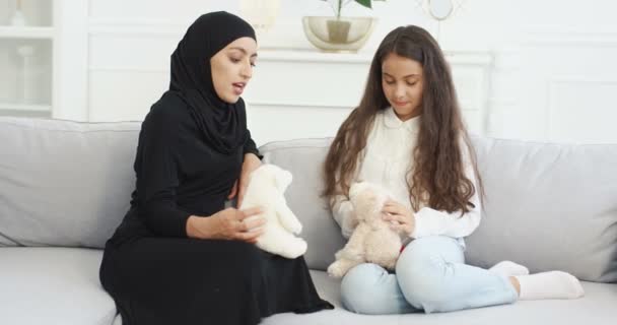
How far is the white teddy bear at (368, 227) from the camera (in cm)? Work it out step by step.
Edge pixels: (367, 182), (340, 277)
Real span ≈ 23.7 cm
Span in pixels = √((367 - 340)² + (277 - 182)²) = 99 px
Focal length ≈ 840 px
Depth = focal length · real span / span in pixels = 840 · 23.7 / 99 = 201.1 cm
